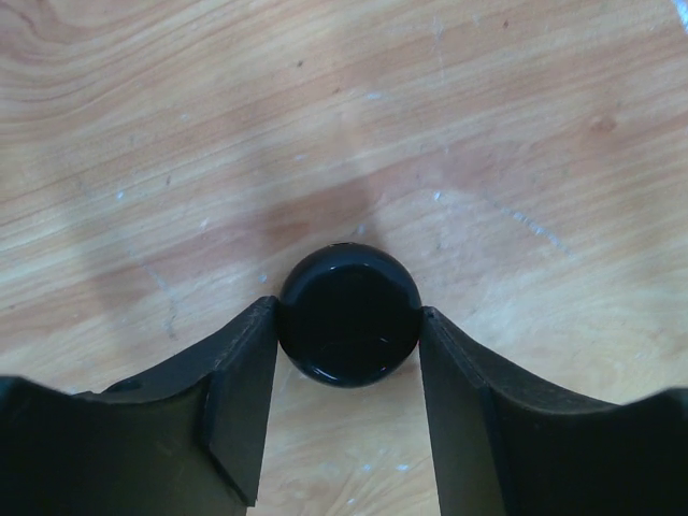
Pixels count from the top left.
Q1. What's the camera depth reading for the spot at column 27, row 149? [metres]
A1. ~0.142 meters.

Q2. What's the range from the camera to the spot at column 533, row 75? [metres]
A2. ~0.143 meters.

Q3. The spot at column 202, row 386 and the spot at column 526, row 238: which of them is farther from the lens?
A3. The spot at column 526, row 238.

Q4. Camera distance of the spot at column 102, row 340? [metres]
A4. ~0.153 meters.

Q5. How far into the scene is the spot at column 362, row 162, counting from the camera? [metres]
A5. ~0.146 meters.

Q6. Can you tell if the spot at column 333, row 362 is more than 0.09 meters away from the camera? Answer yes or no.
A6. Yes.

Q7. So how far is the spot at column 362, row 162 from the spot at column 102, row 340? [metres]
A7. ~0.115 meters.

